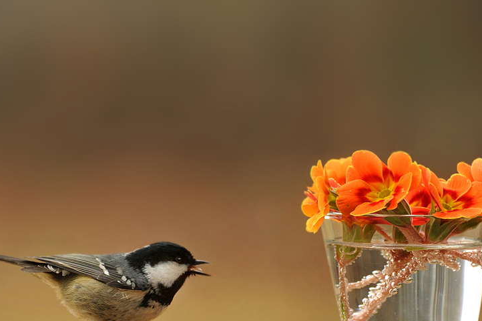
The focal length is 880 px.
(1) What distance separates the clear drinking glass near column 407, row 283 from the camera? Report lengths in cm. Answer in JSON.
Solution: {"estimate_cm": 39.4}
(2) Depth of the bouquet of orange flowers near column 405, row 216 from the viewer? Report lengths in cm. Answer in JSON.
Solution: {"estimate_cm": 38.8}
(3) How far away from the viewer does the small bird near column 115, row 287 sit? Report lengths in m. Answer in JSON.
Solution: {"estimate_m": 0.414}
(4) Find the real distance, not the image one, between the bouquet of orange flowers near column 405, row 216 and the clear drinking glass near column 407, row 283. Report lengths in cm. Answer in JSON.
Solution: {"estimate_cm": 3.1}
